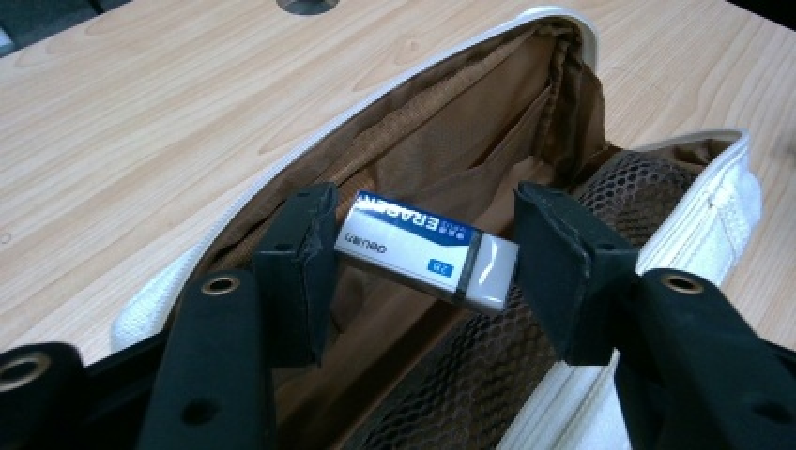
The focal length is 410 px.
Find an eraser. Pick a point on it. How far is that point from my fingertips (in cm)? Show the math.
Where the fingertips would meet: pixel (416, 207), depth ≈ 10.8 cm
Eraser: pixel (408, 244), depth ≈ 9.0 cm
Ahead = object depth - fingertip depth = 9.0 - 10.8 = -1.8 cm
Right of the fingertips ≈ -0.2 cm
Down from the fingertips ≈ 0.9 cm
Distance = sqrt(ahead^2 + right^2 + down^2) = sqrt((-1.8)^2 + (-0.2)^2 + 0.9^2) = 2.0 cm
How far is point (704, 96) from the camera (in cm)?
28.5
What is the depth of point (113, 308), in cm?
19.0
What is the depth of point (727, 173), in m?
0.13
